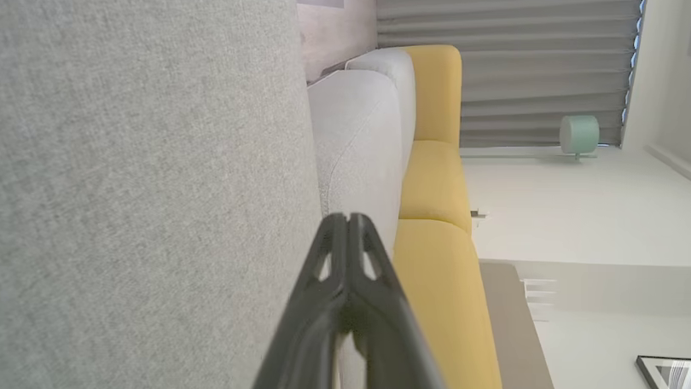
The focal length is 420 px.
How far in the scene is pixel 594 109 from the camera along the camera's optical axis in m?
3.357

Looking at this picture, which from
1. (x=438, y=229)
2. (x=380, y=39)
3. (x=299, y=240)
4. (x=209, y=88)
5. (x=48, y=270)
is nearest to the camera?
(x=48, y=270)

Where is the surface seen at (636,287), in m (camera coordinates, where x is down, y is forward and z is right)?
(0.434, 1.912, 1.349)

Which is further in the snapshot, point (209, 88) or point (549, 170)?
point (549, 170)

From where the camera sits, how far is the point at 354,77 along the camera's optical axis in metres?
1.374

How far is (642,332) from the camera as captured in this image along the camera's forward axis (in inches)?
72.59

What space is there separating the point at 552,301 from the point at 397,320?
2194 mm

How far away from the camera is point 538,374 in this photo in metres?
1.362

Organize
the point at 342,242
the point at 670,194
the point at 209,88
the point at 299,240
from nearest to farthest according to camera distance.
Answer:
the point at 342,242 → the point at 209,88 → the point at 299,240 → the point at 670,194

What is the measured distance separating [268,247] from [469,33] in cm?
346.6

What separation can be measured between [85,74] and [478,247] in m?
2.138

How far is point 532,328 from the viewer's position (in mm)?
1571

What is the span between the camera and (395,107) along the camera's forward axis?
4.725 feet

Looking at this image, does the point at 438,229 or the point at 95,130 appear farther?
the point at 438,229

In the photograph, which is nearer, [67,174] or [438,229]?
[67,174]

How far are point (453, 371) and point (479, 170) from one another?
7.593 feet

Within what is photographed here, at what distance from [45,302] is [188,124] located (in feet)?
0.294

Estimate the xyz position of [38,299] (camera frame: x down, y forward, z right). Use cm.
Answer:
(2.9, 11.5, -8.6)

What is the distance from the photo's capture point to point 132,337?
0.490 ft

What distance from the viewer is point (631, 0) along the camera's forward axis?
3.026 m

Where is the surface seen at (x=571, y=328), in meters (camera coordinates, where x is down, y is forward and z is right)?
(0.616, 1.909, 1.041)

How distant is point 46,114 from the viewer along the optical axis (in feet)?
0.379

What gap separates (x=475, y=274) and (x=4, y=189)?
148.8 cm
